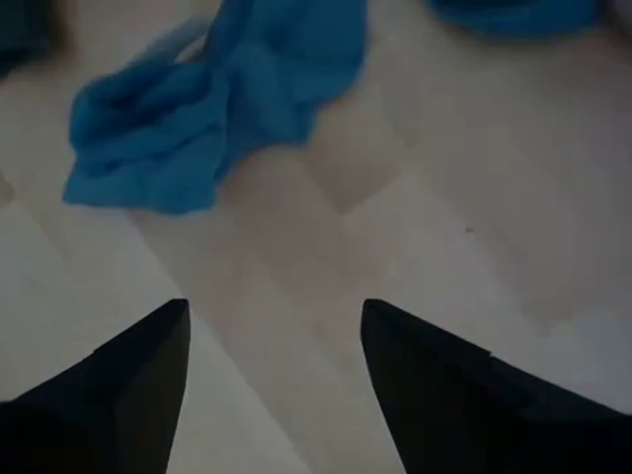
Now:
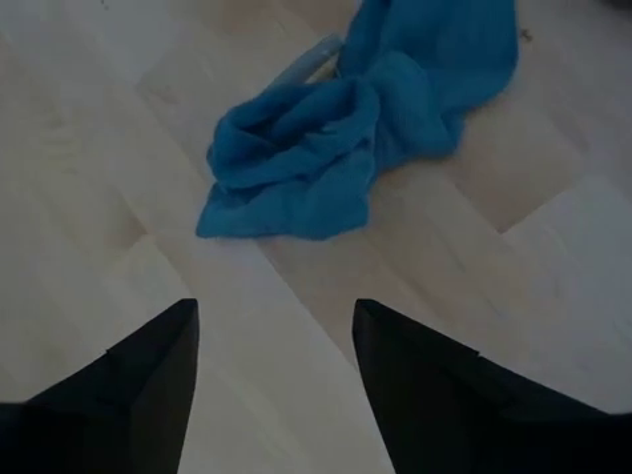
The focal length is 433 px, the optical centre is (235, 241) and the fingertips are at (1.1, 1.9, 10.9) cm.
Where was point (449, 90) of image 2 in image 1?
[301, 84]
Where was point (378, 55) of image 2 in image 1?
[240, 41]
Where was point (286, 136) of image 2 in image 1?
[148, 113]
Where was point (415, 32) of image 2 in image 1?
[276, 24]
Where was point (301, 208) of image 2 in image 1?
[156, 184]
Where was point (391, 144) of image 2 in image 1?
[247, 130]
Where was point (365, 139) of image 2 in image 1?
[212, 124]
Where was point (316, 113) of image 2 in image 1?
[176, 94]
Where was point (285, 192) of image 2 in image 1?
[141, 168]
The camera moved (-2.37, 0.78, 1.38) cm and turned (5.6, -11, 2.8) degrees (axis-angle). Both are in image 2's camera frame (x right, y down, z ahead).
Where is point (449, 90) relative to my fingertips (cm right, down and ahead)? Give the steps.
In image 1: (301, 84)
Lens distortion: small
Without the rotation = (301, 84) rotated by (-5.6, 11, -2.8) degrees = (379, 119)
Disparity in x = 379 − 449 = -70 px
Pixels from centre = 379 − 235 = 144 px
Depth = (focal length × move right − pixels from centre × move ahead) ÷ disparity = (433 × (-2.37) − 144 × 1.38) ÷ (-70) = (-1026.21 − 198.72) ÷ (-70) = -1224.93 ÷ (-70) = 17.5 cm
Right of the camera = (x − centre x) × depth ÷ focal length = (449 − 235) × 17.5 ÷ 433 = 8.6 cm
Down from the camera = (y − centre y) × depth ÷ focal length = (90 − 241) × 17.5 ÷ 433 = -6.1 cm
From the fingertips = (right, down, depth) − fingertips = (8.6, -6.1, 17.5) − (1.1, 1.9, 10.9) = (7.5, -8.0, 6.6) cm
Between the fingers? no
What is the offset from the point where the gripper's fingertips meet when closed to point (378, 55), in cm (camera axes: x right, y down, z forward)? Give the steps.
In image 1: (240, 41)
Lens distortion: small
Without the rotation = (240, 41) rotated by (-5.6, 11, -2.8) degrees = (314, 85)
Disparity in x = 314 − 378 = -64 px
Pixels from centre = 314 − 235 = 79 px
Depth = (focal length × move right − pixels from centre × move ahead) ÷ disparity = (433 × (-2.37) − 79 × 1.38) ÷ (-64) = (-1026.21 − 109.02) ÷ (-64) = -1135.23 ÷ (-64) = 17.7 cm
Right of the camera = (x − centre x) × depth ÷ focal length = (378 − 235) × 17.7 ÷ 433 = 5.8 cm
Down from the camera = (y − centre y) × depth ÷ focal length = (55 − 241) × 17.7 ÷ 433 = -7.6 cm
From the fingertips = (right, down, depth) − fingertips = (5.8, -7.6, 17.7) − (1.1, 1.9, 10.9) = (4.7, -9.5, 6.8) cm
Between the fingers? no
